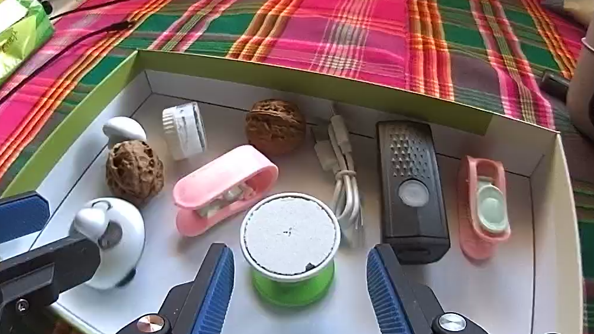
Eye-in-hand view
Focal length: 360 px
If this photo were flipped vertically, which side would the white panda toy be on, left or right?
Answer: Left
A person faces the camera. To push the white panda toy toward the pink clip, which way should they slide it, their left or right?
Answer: Left
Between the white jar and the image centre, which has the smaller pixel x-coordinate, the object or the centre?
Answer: The object
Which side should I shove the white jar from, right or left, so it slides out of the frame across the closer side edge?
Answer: Right
